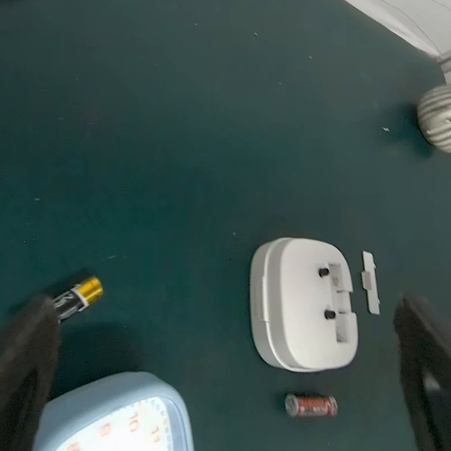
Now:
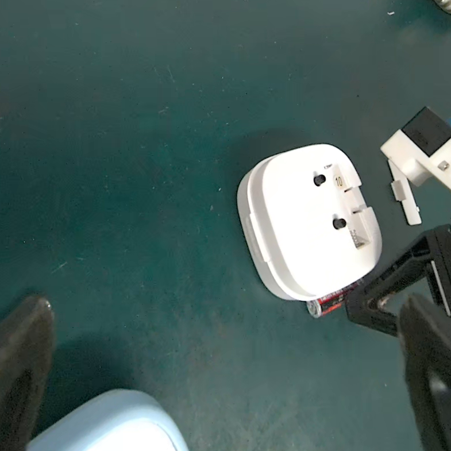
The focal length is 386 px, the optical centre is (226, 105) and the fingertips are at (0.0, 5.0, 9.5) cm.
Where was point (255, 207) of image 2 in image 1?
[269, 272]
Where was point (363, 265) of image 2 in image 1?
[340, 358]
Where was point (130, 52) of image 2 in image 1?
[189, 100]
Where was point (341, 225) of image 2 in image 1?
[330, 316]
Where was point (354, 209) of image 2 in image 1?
[342, 310]
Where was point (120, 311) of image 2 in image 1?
[145, 310]
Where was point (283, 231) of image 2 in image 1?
[287, 303]
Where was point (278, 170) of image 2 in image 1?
[295, 251]
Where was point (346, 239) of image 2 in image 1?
[331, 330]
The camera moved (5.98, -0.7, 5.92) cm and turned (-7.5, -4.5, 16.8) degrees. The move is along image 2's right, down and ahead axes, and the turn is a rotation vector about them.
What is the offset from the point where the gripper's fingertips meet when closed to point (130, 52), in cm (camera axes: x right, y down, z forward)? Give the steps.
Same point in image 1: (189, 100)
Lens distortion: small
Corrected for the turn = (189, 100) rotated by (7.5, 4.5, -16.8) degrees = (212, 57)
Disparity in x = 212 - 130 = 82 px
Pixels from centre = 212 - 226 = -14 px
Depth = (focal length * move right - pixels from centre * move ahead) / disparity = (386 * 5.98 - (-14) * 5.92) / 82 = (2308.28 - (-82.88)) / 82 = 2391.16 / 82 = 29.2 cm
Right of the camera: about -7.2 cm
Down from the camera: about -3.7 cm
Offset = (right, down, depth) - fingertips = (-7.2, -3.7, 29.2) - (0.0, 5.0, 9.5) = (-7.2, -8.7, 19.7) cm
If I closed now, would that point be between the fingertips? no
